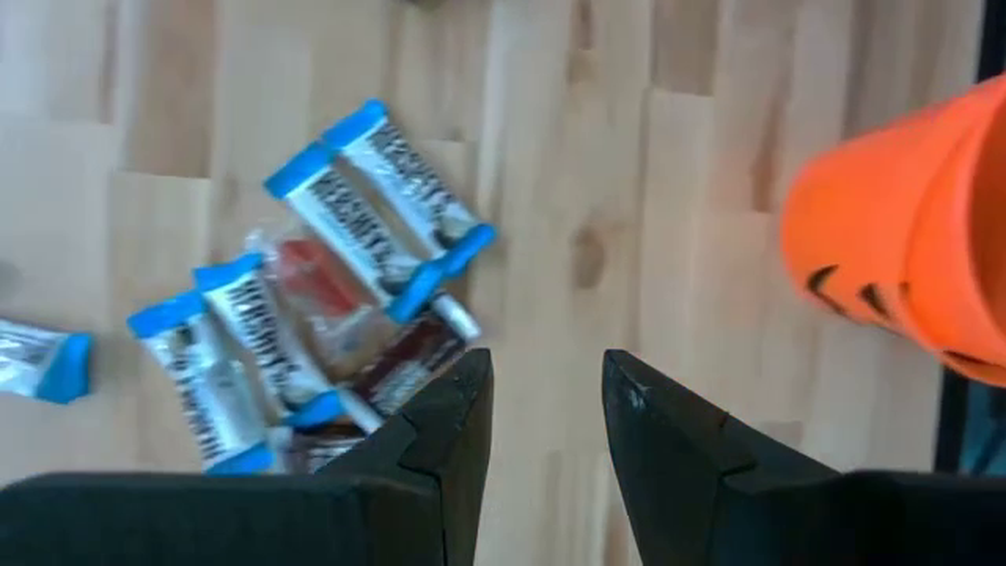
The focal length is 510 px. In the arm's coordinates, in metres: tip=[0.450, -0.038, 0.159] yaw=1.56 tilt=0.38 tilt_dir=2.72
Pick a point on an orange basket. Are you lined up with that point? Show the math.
Orange basket: pixel (910, 236)
Spot straight below the gripper: (478, 321)
Error right in the picture ~ 0.170 m
Error up in the picture ~ 0.039 m
Picture right, in the arm's axes = (cos(yaw), sin(yaw)) = (cos(1.56), sin(1.56)) = (0.011, 1.000)
Picture up, in the arm's axes = (-sin(yaw), cos(yaw)) = (-1.000, 0.011)
Move = error right * picture right + error up * picture up = 0.170 * (0.011, 1.000) + 0.039 * (-1.000, 0.011) = (-0.037, 0.170) m
Goal = tip + move = (0.450, -0.038) + (-0.037, 0.170) = (0.413, 0.132) m
Length of the move = sqrt((-0.037)**2 + 0.170**2) = 0.174 m
Lined up (within 0.02 m)? 0.174 >= 0.02, so no
